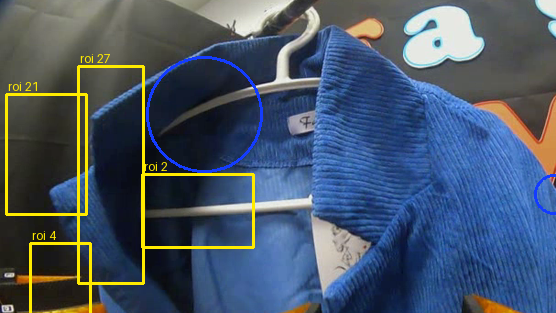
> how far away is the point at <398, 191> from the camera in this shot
~16.8 cm
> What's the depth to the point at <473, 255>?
~14.6 cm
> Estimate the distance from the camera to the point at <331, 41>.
~18.1 cm
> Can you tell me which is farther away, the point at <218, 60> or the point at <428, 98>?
The point at <218, 60>
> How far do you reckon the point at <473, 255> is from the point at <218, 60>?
~24.7 cm
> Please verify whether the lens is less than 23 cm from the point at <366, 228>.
Yep
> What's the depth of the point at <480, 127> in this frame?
~16.4 cm
